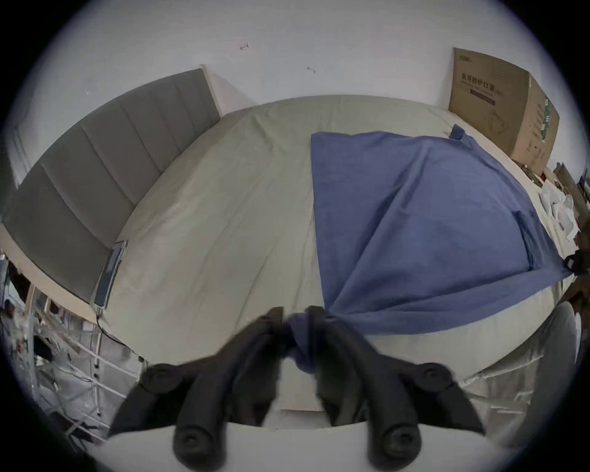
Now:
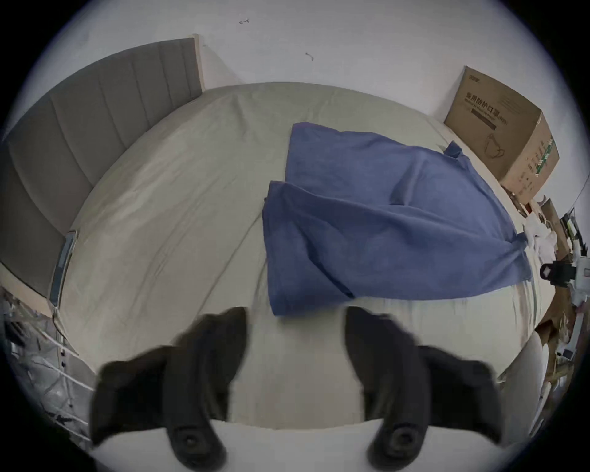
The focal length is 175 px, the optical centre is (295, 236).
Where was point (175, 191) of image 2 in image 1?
[222, 198]
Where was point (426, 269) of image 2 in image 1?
[439, 233]
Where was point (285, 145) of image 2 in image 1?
[309, 153]
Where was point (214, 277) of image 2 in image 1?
[268, 254]
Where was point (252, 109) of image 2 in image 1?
[273, 126]
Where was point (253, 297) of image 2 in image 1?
[301, 264]
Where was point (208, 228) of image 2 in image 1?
[257, 220]
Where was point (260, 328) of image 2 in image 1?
[308, 286]
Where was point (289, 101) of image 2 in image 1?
[303, 114]
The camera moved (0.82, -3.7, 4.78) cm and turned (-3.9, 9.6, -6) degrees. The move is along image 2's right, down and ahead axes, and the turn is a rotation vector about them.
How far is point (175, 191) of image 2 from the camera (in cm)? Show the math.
Match in image 1: (222, 198)
Lens distortion: too large to triangulate
Depth ≈ 21.2 cm
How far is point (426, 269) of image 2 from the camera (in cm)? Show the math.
Match in image 1: (439, 233)
Lens distortion: too large to triangulate
Depth ≈ 16.3 cm
